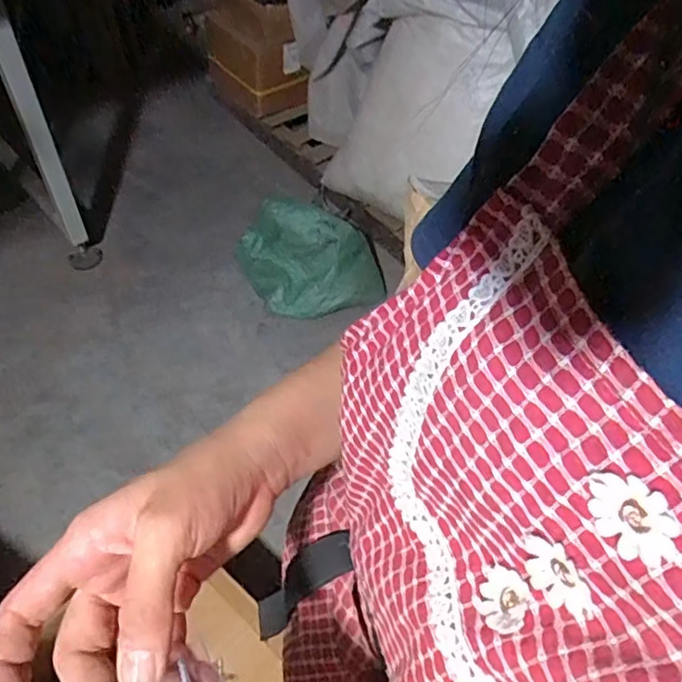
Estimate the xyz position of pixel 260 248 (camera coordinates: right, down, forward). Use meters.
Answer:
(-0.219, -0.252, 1.602)

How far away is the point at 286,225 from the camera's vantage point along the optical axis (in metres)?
1.62

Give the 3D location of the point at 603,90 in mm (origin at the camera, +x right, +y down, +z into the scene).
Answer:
(92, -88, 207)

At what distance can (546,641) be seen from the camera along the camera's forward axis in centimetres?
20.8

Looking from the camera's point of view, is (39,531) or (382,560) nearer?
(382,560)

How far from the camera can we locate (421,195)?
108.2cm

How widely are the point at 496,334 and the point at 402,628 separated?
0.15 meters

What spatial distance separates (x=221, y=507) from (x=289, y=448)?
0.06 meters

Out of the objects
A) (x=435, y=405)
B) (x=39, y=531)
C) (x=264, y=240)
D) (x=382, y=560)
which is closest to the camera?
(x=435, y=405)

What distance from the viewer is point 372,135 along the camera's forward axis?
139.6cm

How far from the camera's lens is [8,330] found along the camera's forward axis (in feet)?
5.73

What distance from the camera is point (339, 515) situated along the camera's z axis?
0.41 metres

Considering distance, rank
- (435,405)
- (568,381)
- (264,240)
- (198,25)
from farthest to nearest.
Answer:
(198,25) → (264,240) → (435,405) → (568,381)

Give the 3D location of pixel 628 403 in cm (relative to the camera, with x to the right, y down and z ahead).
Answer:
(8.6, 1.9, 17.7)

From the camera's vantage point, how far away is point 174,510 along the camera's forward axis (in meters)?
0.26

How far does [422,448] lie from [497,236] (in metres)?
0.10

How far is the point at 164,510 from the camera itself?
0.854ft

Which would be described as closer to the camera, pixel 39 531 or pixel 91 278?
pixel 39 531

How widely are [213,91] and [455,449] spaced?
80.17 inches

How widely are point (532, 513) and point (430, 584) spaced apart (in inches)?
3.17

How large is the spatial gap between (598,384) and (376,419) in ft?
0.41

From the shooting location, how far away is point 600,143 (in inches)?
8.15

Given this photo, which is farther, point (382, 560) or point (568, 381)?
point (382, 560)
